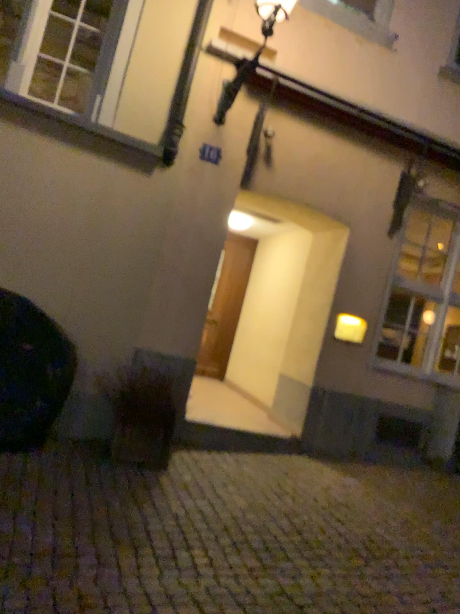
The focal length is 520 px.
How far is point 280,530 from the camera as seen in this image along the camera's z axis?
351 cm

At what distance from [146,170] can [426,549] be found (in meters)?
3.95

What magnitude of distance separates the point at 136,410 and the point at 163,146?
97.4 inches

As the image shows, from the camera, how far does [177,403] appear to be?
15.0 feet

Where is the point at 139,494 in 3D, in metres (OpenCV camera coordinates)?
(-0.65, 1.40, 3.72)

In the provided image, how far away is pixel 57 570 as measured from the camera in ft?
8.63

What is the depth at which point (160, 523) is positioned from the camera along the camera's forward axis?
3.34 metres

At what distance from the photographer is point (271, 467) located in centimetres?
470

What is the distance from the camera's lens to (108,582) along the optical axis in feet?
8.33

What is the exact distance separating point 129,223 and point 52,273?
0.85 metres

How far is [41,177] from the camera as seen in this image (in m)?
4.65

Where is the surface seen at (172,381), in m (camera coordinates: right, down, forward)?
(-0.50, 0.72, 4.57)

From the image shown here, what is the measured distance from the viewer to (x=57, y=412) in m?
4.47

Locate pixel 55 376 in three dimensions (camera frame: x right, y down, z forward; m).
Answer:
(-1.47, 0.64, 4.35)

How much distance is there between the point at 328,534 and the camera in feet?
11.7

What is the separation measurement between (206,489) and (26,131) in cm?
342

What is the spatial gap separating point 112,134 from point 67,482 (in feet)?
10.1
